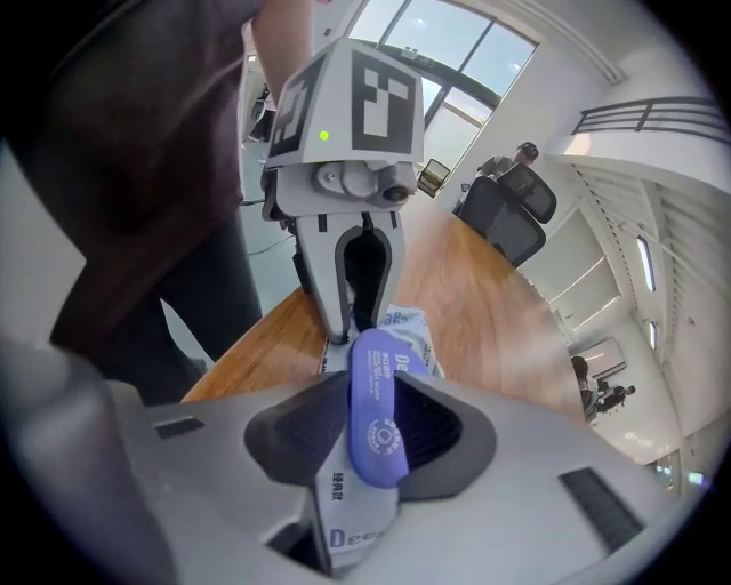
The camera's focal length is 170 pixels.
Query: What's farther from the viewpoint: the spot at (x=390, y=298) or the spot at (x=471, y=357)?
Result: The spot at (x=471, y=357) is the farther one.
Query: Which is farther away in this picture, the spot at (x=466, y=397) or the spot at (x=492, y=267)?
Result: The spot at (x=492, y=267), it's more distant.
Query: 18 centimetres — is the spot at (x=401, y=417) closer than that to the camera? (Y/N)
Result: Y.
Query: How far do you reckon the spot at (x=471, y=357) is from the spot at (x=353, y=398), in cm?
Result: It's about 19.2 centimetres.
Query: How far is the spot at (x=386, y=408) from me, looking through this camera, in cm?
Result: Close to 10.5 centimetres.
